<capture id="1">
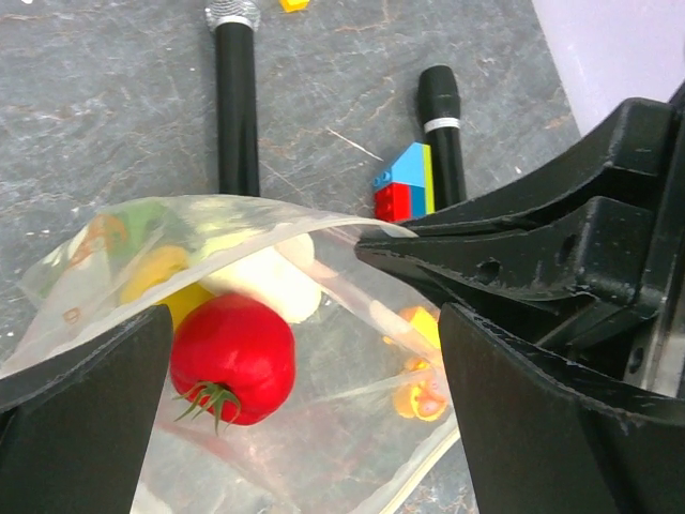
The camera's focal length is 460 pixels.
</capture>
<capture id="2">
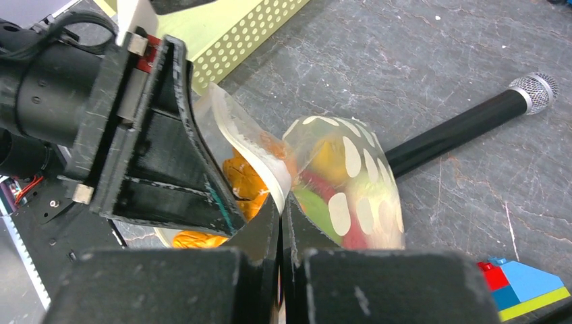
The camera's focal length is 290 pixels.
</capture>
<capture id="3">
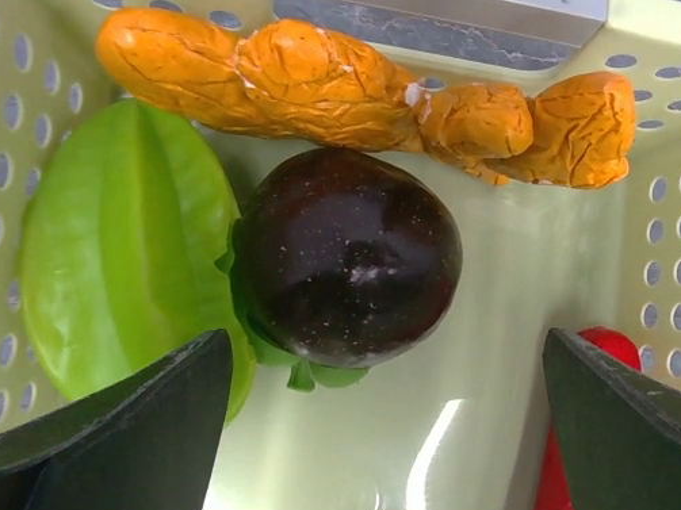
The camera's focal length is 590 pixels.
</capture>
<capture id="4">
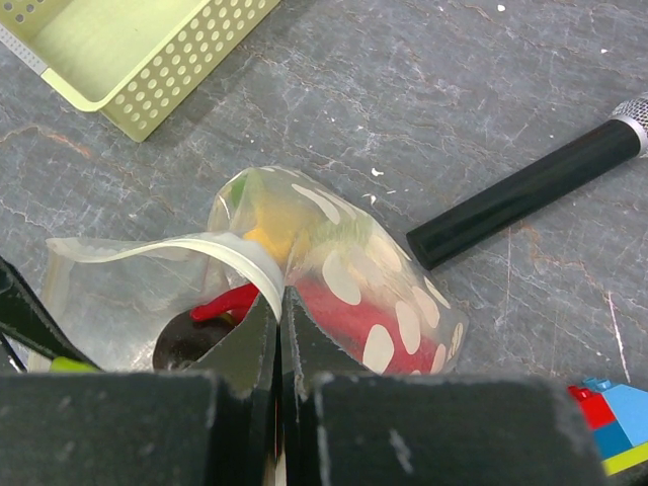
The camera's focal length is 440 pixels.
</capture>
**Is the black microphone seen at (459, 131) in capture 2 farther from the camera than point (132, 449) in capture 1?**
Yes

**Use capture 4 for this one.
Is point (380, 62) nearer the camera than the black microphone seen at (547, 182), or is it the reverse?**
black microphone seen at (547, 182)

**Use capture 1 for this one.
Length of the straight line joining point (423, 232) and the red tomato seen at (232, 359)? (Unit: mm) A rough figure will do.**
143

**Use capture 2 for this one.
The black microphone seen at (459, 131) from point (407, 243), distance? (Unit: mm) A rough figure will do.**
148

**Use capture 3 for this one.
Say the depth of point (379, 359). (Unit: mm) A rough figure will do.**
159

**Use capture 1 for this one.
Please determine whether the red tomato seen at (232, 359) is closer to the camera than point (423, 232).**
No

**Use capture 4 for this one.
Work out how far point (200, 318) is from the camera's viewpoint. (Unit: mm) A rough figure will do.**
257

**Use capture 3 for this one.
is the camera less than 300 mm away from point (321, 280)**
Yes

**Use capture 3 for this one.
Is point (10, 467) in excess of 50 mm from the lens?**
Yes

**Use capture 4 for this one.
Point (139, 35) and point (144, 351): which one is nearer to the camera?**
point (144, 351)

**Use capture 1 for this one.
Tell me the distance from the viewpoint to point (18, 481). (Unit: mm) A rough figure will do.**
67

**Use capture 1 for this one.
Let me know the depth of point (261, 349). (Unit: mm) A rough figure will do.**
268

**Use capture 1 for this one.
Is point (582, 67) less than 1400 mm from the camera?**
Yes

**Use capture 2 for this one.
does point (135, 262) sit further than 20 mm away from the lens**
Yes

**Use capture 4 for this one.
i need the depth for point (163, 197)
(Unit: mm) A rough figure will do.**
396

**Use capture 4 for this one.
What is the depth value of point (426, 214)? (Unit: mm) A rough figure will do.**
386

